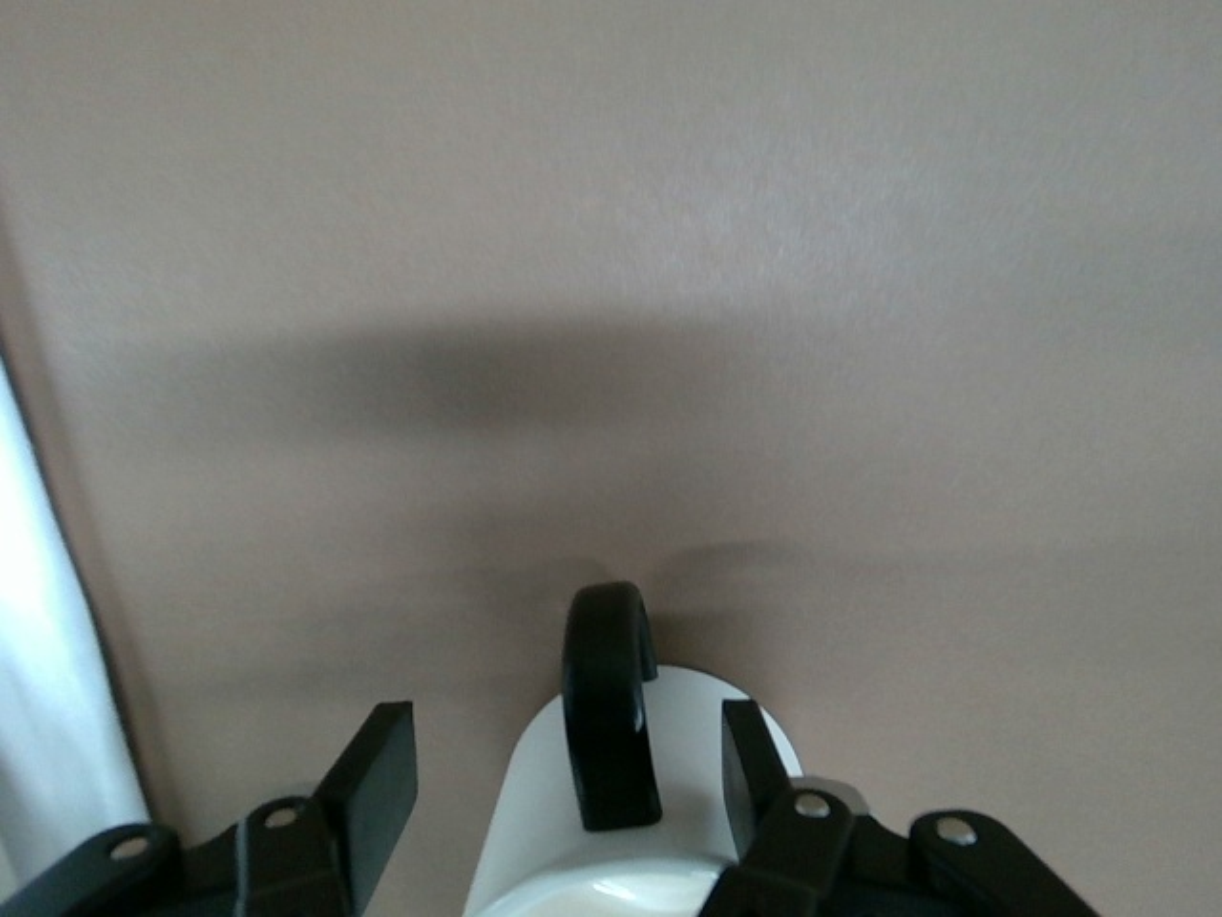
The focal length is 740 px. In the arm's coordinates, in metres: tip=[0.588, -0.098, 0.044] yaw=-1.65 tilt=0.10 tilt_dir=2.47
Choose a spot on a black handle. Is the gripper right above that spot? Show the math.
Black handle: at (608, 644)
Where the gripper would land: (566, 730)
Gap right in the picture ≈ 0.011 m
Gap up in the picture ≈ 0.027 m
Picture right, in the arm's axes = (cos(yaw), sin(yaw)) = (cos(-1.65), sin(-1.65)) = (-0.079, -0.997)
Picture up, in the arm's axes = (-sin(yaw), cos(yaw)) = (0.997, -0.079)
Move = gap right × picture right + gap up × picture up = 0.011 × (-0.079, -0.997) + 0.027 × (0.997, -0.079) = (0.026, -0.013) m
Target = tip + move = (0.588, -0.098) + (0.026, -0.013) = (0.614, -0.111) m
Length of the move = √(0.026² + (-0.013)²) = 0.029 m
Lined up (within 0.02 m)? 0.029 ≥ 0.02, so no
